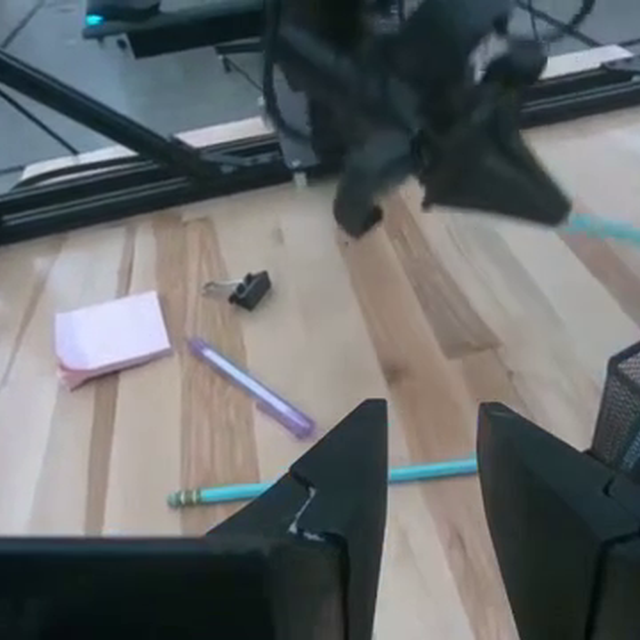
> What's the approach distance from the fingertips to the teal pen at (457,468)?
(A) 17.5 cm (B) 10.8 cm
(A) 17.5 cm
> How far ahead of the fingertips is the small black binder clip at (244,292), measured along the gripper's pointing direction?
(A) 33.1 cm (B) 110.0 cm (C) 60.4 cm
(A) 33.1 cm
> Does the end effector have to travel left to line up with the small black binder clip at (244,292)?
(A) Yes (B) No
(A) Yes
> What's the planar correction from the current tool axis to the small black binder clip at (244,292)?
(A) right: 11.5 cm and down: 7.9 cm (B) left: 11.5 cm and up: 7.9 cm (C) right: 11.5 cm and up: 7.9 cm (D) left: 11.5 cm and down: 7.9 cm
(D) left: 11.5 cm and down: 7.9 cm
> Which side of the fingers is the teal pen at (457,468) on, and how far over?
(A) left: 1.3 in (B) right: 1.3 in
(B) right: 1.3 in
